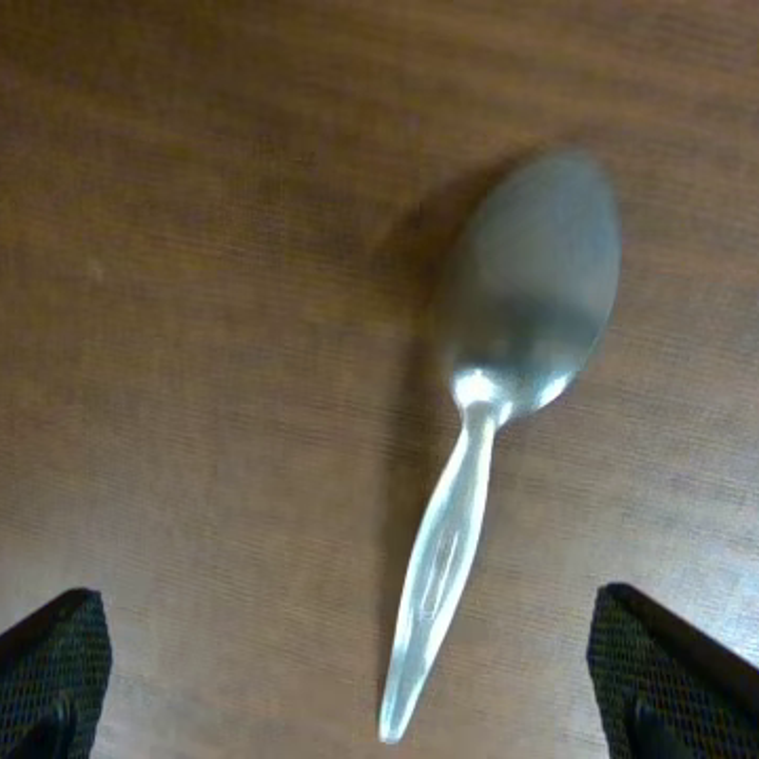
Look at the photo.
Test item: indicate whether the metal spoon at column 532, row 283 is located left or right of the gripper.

Right.

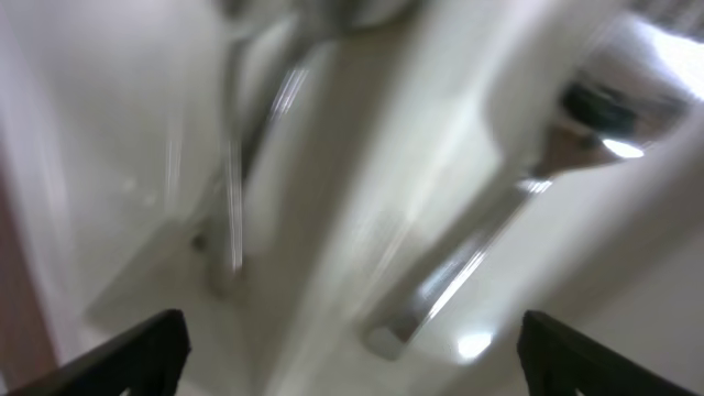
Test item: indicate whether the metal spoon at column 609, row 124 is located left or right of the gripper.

Right.

